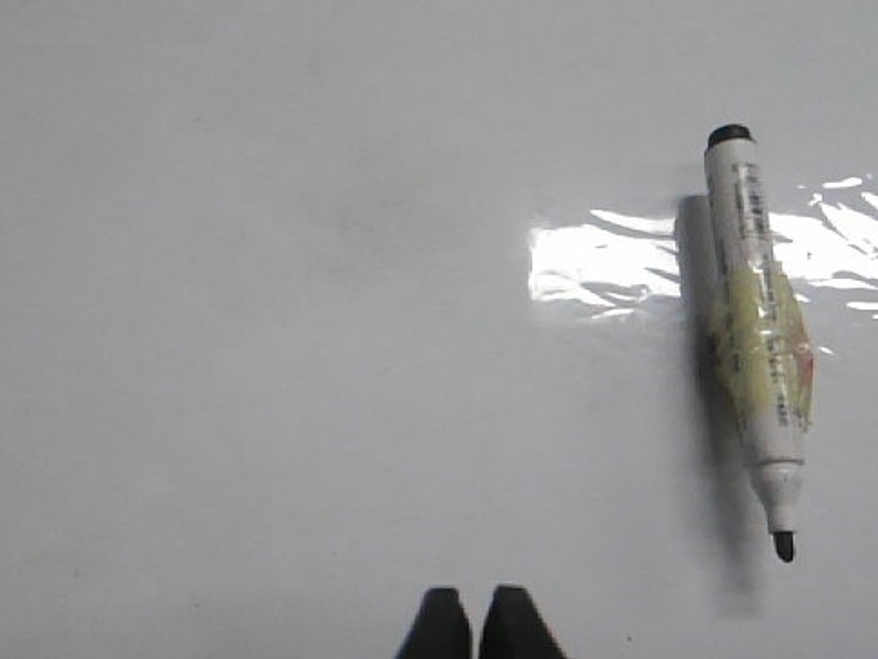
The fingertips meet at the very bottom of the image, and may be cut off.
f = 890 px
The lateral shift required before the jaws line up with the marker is 81 millimeters right.
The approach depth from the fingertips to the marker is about 137 millimeters.
